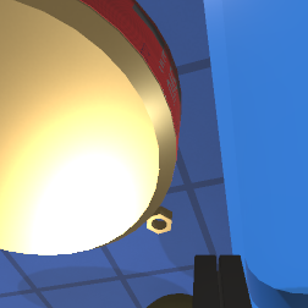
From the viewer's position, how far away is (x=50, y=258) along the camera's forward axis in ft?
0.58

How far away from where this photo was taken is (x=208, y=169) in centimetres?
13.8

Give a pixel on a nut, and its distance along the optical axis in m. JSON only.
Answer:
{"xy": [160, 224], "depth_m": 0.154}

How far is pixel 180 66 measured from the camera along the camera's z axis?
0.383ft

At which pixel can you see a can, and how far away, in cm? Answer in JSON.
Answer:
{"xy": [21, 100], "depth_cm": 8.9}

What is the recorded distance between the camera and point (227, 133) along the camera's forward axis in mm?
106

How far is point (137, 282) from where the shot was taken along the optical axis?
0.18 m
